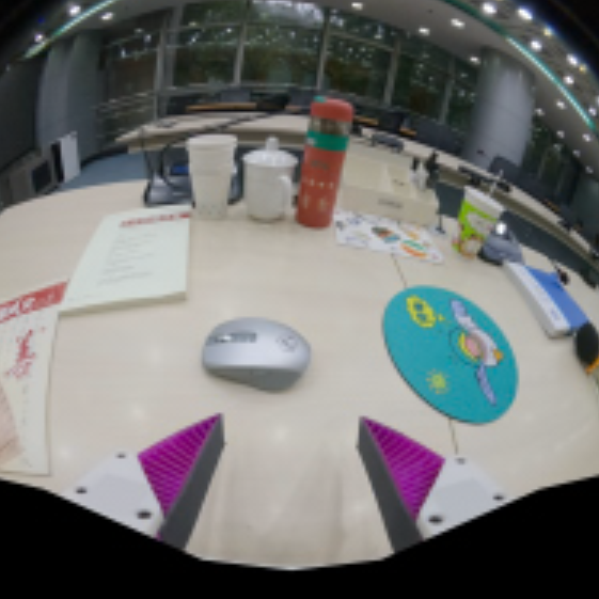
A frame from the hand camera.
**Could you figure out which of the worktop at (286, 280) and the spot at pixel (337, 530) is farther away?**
the worktop at (286, 280)

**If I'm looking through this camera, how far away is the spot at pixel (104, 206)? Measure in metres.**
0.480 metres

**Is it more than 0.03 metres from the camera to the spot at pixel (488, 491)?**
yep

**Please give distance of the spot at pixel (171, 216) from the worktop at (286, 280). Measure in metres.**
0.248 metres

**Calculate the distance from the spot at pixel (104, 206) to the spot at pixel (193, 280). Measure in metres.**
0.376 metres

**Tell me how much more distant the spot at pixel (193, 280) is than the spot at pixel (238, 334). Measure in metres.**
0.092 metres

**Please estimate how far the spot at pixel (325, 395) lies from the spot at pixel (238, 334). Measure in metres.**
0.097 metres

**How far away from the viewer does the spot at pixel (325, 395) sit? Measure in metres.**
0.247 metres

